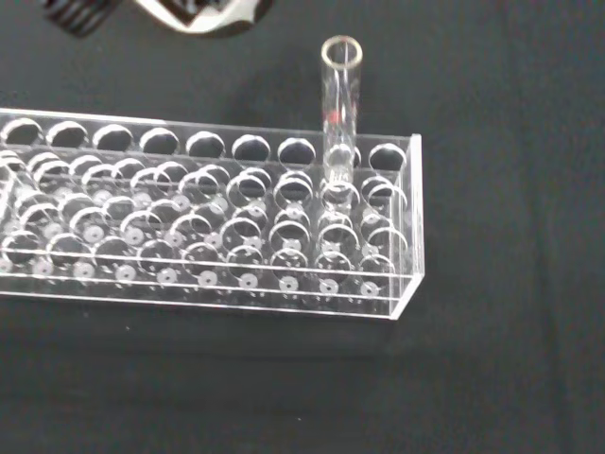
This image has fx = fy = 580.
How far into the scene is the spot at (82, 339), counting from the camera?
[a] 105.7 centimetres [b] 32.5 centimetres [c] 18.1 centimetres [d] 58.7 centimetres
[b] 32.5 centimetres
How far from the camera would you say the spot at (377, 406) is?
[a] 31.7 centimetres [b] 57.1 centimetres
[a] 31.7 centimetres
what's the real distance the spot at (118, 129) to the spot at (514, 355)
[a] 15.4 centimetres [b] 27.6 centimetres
[b] 27.6 centimetres
